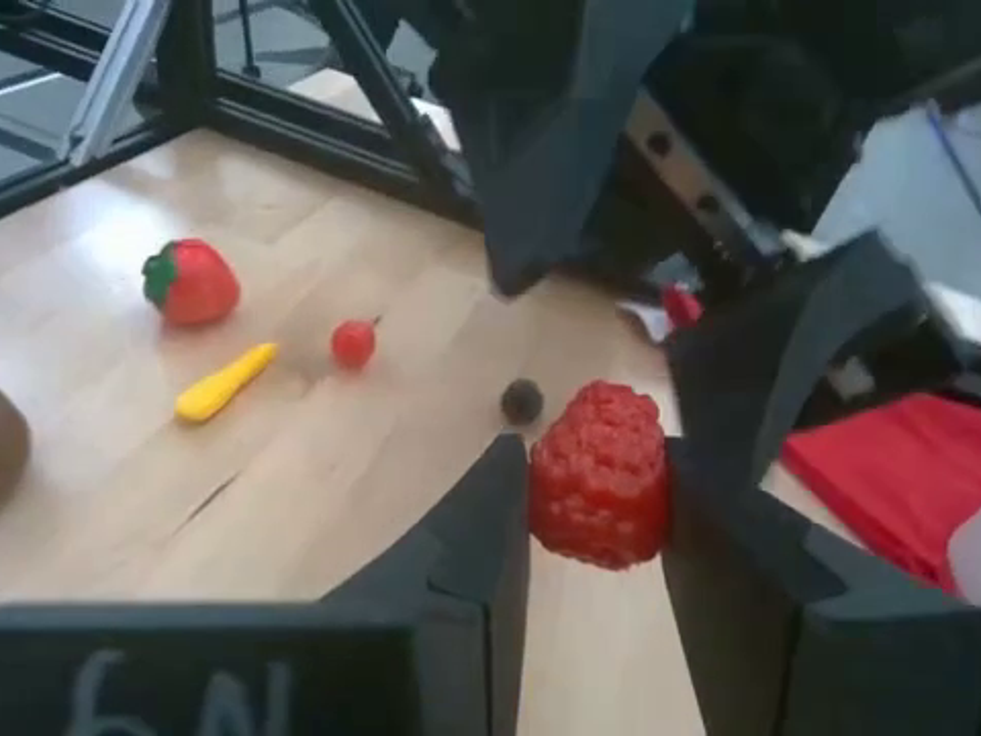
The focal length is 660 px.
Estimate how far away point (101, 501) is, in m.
0.28
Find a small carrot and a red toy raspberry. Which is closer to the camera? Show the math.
Small carrot: pixel (215, 389), depth ≈ 32.4 cm
Red toy raspberry: pixel (595, 456), depth ≈ 9.7 cm
Depths: 9.7 < 32.4
Closer: red toy raspberry
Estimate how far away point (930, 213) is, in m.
2.92
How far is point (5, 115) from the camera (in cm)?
198.6
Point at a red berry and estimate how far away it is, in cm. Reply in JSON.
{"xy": [356, 334], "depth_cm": 36.0}
